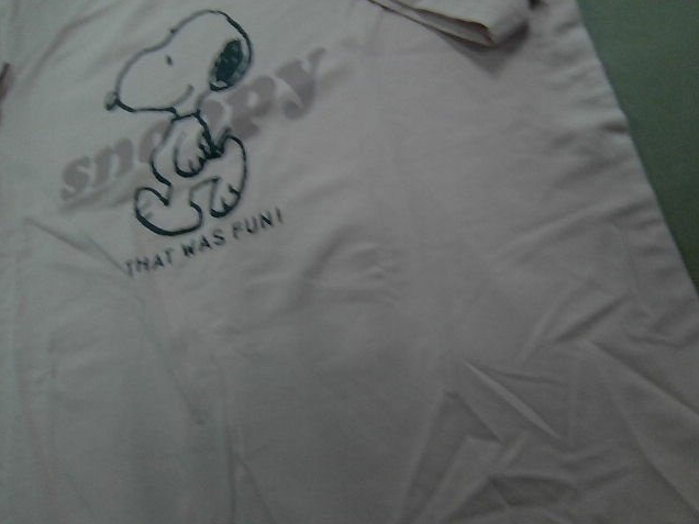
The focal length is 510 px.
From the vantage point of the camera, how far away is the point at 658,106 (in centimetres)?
24.7

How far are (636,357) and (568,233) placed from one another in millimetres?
64

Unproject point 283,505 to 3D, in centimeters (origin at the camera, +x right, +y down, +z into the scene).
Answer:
(-3.4, 12.4, 25.9)

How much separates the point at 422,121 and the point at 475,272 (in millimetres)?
93

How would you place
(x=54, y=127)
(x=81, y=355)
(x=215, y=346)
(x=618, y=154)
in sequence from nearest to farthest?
(x=618, y=154), (x=215, y=346), (x=81, y=355), (x=54, y=127)

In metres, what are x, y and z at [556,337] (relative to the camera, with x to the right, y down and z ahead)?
(0.096, 0.035, 0.237)

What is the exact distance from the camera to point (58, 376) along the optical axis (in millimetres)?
327

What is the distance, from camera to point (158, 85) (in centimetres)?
36.4

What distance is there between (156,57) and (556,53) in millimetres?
275

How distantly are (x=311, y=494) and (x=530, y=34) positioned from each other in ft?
0.891

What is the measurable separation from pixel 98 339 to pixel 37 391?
56 millimetres

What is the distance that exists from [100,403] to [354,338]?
6.57 inches

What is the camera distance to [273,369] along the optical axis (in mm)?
278

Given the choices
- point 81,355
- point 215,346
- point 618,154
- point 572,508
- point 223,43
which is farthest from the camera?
point 223,43

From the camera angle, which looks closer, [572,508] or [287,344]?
[572,508]

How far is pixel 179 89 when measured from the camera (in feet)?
1.166

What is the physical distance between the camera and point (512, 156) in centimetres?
26.5

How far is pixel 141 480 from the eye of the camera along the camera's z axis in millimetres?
288

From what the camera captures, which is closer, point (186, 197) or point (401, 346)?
point (401, 346)

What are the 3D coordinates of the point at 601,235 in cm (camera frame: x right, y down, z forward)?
(12.0, -1.3, 24.1)

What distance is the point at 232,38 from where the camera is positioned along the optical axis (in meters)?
0.352

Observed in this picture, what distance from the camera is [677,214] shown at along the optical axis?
0.233 metres
